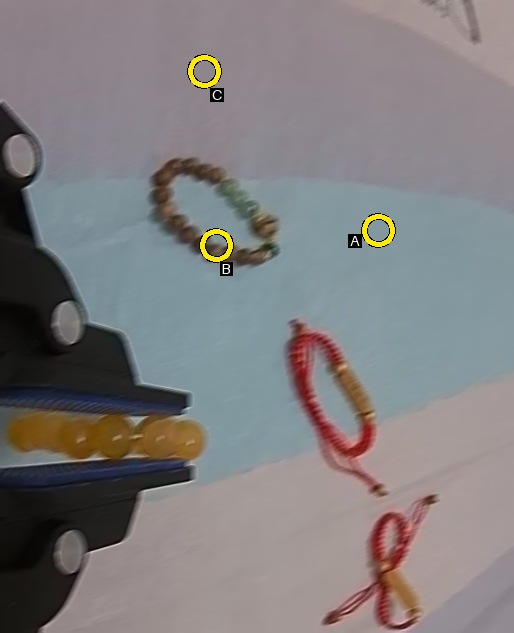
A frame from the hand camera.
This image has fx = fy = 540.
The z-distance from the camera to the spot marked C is 0.271 metres.
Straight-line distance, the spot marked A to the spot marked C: 0.146 metres.
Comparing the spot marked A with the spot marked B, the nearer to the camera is the spot marked B.
